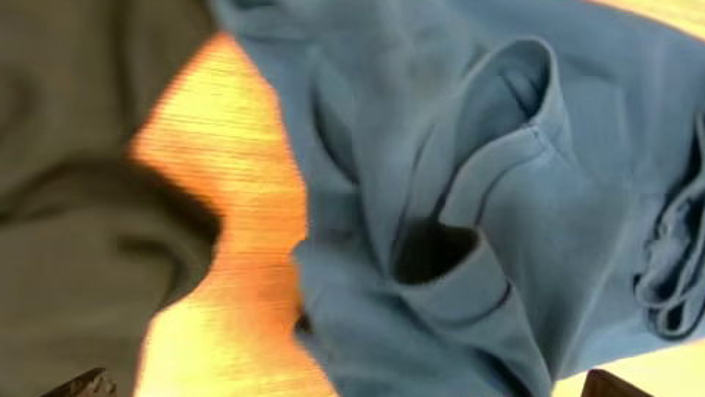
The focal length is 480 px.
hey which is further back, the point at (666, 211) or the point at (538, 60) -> point at (666, 211)
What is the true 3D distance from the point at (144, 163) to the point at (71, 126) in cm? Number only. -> 3.7
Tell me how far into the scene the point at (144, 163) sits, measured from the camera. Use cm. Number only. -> 20.7
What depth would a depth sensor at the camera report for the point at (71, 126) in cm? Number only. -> 17.4
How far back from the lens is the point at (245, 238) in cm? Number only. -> 23.1
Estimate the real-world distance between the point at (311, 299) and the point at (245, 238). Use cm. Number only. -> 6.7
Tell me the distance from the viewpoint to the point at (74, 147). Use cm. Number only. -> 17.7
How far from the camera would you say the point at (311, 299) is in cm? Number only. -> 17.8
